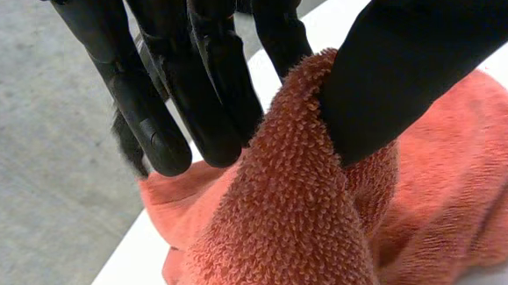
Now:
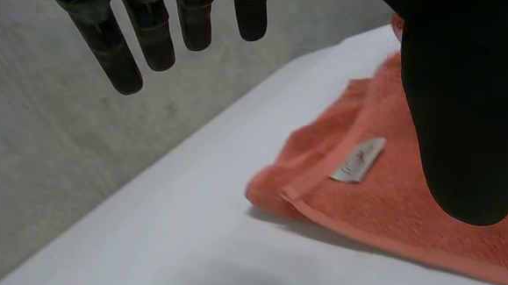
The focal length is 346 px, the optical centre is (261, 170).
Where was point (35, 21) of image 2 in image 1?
[15, 119]
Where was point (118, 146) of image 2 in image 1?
[117, 193]
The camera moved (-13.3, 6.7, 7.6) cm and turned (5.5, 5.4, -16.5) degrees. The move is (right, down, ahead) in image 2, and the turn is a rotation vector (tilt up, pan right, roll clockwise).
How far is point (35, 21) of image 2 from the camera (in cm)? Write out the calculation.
Match in image 1: (15, 119)
Lens distortion: small
Without the rotation = (15, 119) rotated by (-5.5, -5.4, 16.5) degrees = (-10, 74)
Disparity in y = 74 - 21 = 53 px
Pixels from centre = 74 - 170 = -96 px
Depth = (focal length * move down - pixels from centre * move ahead) / disparity = (346 * 6.7 - (-96) * 7.6) / 53 = (2318.2 - (-729.6)) / 53 = 3047.8 / 53 = 57.5 cm
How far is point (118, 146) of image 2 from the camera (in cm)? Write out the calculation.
Match in image 1: (117, 193)
Lens distortion: small
Without the rotation = (117, 193) rotated by (-5.5, -5.4, 16.5) degrees = (71, 179)
Disparity in x = 71 - 118 = -47 px
Pixels from centre = 71 - 261 = -190 px
Depth = (focal length * move right - pixels from centre * move ahead) / disparity = (346 * (-13.3) - (-190) * 7.6) / (-47) = (-4601.8 - (-1444)) / (-47) = -3157.8 / (-47) = 67.2 cm
